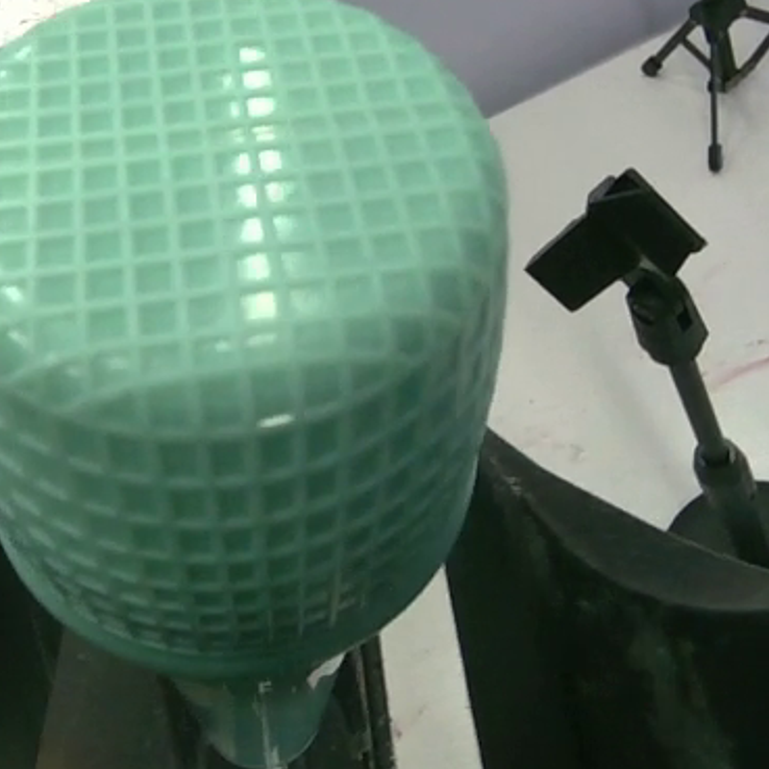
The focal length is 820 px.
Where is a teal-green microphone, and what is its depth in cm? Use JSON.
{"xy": [209, 209], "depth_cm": 6.6}
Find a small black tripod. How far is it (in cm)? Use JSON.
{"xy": [630, 238], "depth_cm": 28.0}
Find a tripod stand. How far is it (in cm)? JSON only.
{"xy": [722, 5], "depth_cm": 64.2}
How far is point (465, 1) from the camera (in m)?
0.819
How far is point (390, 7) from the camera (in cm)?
82.0
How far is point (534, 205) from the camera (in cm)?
75.3
